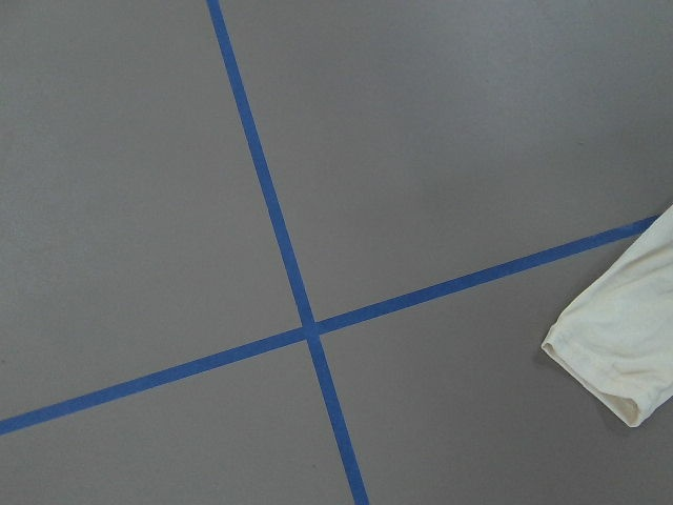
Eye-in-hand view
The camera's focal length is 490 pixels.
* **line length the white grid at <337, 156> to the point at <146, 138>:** can't see any white grid
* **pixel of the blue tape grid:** <304, 326>
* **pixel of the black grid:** not in the image
